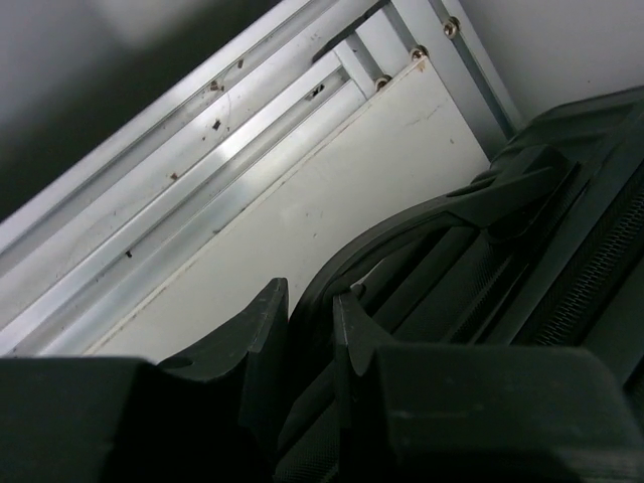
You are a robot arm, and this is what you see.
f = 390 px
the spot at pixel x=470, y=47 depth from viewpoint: 8.7 inches
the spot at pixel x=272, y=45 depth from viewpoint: 7.8 inches
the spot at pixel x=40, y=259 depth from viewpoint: 6.9 inches
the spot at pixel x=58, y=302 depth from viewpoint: 6.8 inches
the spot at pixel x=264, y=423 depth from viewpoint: 3.5 inches
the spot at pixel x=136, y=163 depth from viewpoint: 7.4 inches
